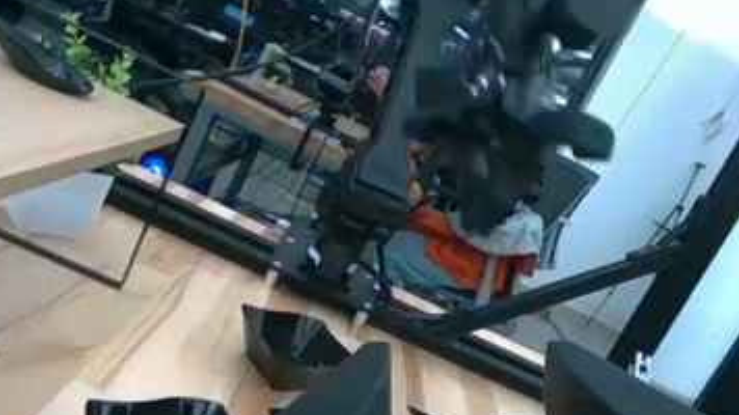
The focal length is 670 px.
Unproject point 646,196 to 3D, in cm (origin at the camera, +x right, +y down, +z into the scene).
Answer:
(184.5, -7.6, 438.4)

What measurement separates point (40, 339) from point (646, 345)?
632 mm

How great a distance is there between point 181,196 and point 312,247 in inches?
7.95

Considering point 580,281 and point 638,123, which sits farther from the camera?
point 638,123

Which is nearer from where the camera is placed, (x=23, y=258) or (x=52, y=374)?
(x=52, y=374)

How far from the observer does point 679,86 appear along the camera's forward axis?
4.241 meters

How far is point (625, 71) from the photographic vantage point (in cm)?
431.5

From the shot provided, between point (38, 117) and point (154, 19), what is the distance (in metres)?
4.156

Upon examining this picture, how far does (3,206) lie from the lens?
629mm

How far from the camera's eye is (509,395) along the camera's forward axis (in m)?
0.757

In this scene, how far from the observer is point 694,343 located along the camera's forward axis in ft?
11.625

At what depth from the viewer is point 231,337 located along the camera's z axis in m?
0.590

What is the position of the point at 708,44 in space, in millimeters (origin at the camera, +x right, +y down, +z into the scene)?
(2126, -1019, 4158)

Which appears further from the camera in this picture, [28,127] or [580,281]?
[580,281]

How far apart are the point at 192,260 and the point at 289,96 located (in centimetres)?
194.9

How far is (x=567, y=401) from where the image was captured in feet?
0.301

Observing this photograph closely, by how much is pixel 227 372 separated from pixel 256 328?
0.047 m

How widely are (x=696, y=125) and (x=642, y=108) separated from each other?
1.168ft

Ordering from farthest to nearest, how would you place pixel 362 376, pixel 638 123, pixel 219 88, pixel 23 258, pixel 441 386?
pixel 638 123, pixel 219 88, pixel 441 386, pixel 23 258, pixel 362 376

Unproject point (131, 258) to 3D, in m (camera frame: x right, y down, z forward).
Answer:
(-0.205, 0.045, 0.593)

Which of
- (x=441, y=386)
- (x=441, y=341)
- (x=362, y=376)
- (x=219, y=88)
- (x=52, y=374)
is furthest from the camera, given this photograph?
(x=219, y=88)

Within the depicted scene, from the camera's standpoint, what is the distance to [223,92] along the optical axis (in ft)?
7.091

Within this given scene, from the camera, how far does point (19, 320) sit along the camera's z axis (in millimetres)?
474
